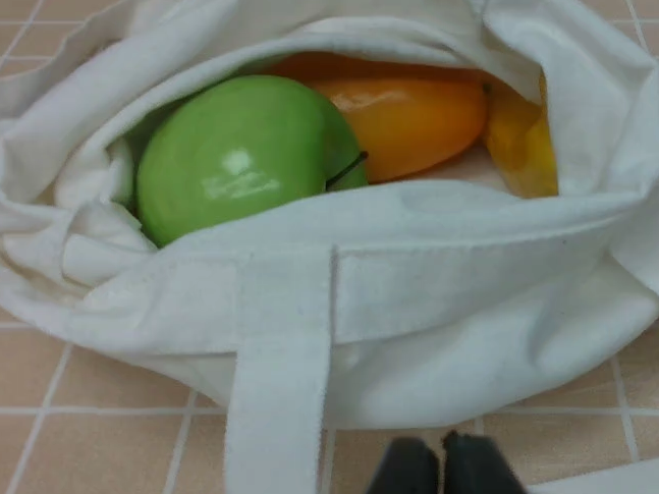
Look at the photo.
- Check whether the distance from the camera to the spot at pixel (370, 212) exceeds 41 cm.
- No.
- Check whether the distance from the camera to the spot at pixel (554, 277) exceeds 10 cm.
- Yes.
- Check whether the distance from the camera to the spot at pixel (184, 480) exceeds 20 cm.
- Yes.
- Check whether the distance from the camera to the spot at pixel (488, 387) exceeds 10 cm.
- Yes.
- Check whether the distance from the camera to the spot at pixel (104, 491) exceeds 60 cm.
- No.
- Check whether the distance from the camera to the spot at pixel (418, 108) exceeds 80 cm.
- No.
